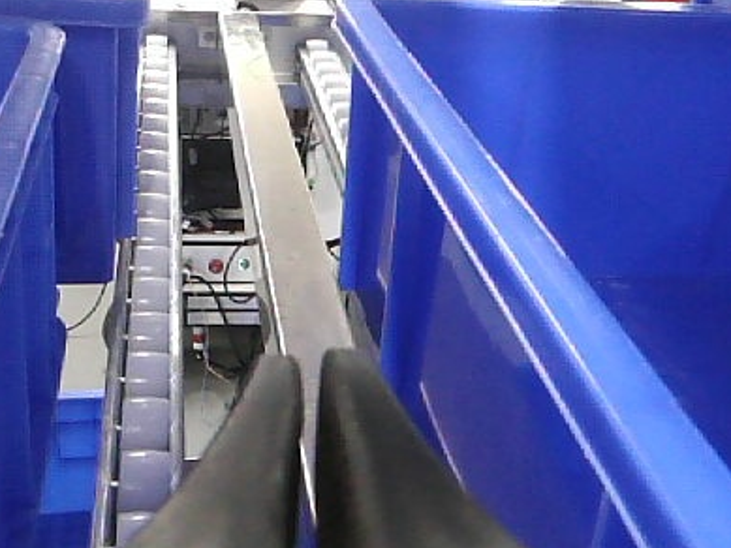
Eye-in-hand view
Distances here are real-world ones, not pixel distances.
The Euclidean distance from point [470, 518] to point [718, 182] measures 0.531 meters.
The distance of point [307, 357] from point [427, 539] is about 0.384 meters.
In this image, the depth of point [470, 518] is roughly 0.083 meters.
